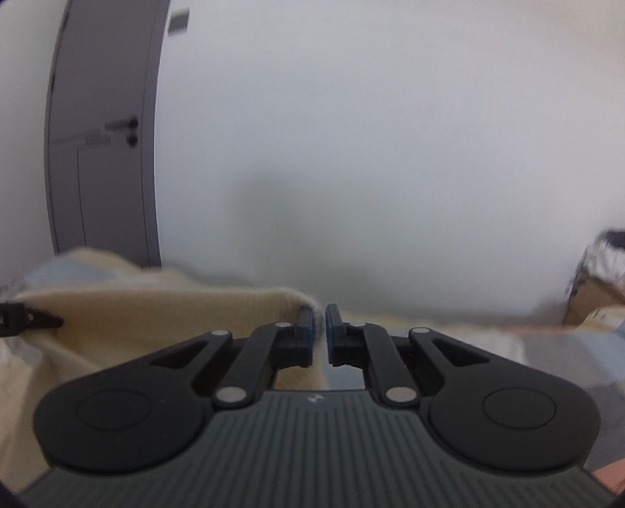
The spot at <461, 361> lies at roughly 75 mm from the camera.
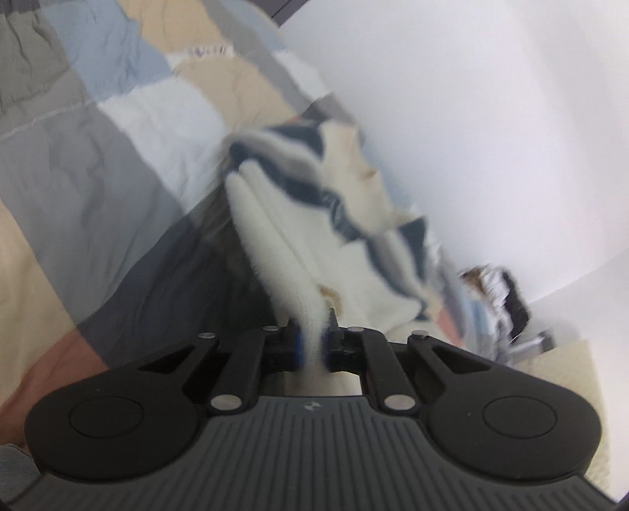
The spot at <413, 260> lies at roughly 539 mm from the camera.
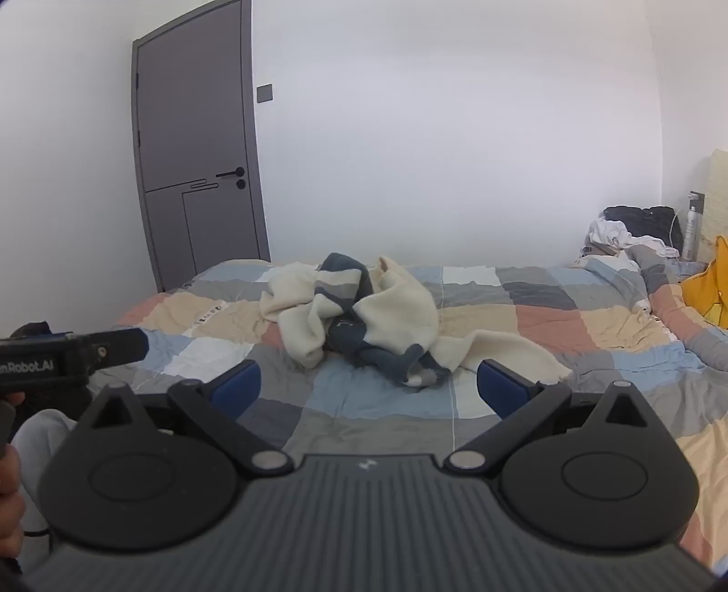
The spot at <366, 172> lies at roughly 1487 mm from the camera.
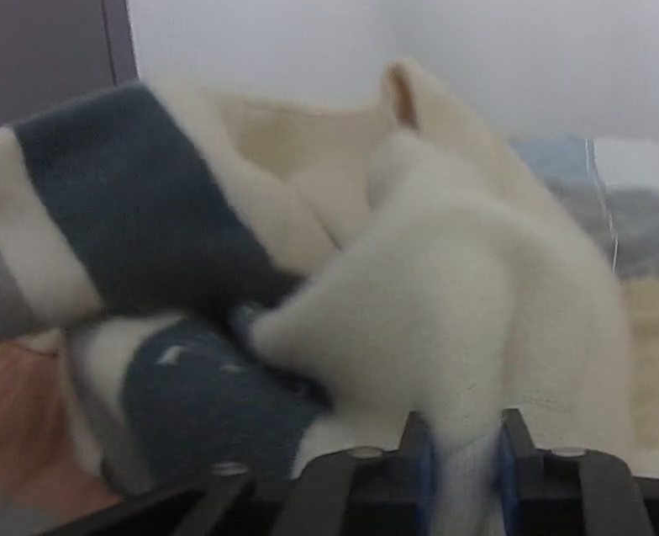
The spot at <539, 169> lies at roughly 573 mm from the camera.
